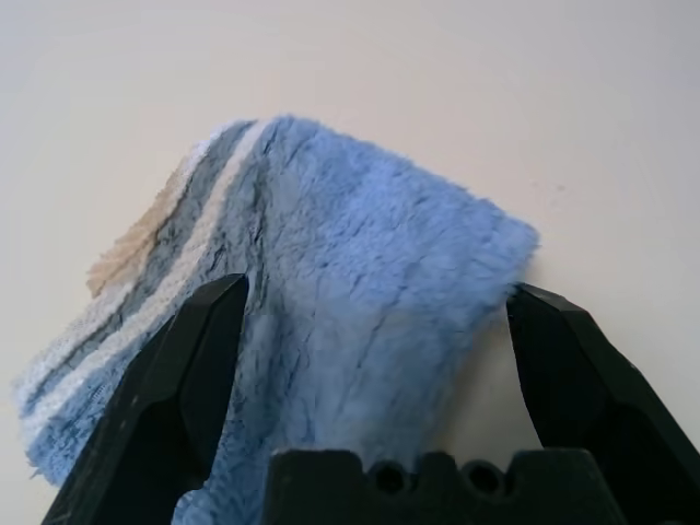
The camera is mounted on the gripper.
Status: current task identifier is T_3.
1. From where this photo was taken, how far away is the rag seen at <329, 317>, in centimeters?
approximately 12.1 cm
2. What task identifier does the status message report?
The status message reports the task identifier T_3.
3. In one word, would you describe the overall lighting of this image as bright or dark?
Bright
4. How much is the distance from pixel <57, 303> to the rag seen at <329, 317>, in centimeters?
approximately 10.8 cm
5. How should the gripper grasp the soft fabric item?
Pinch a fold and lift gently.
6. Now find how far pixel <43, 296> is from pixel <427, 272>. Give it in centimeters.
approximately 14.1 cm
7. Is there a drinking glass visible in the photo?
No, there is not.
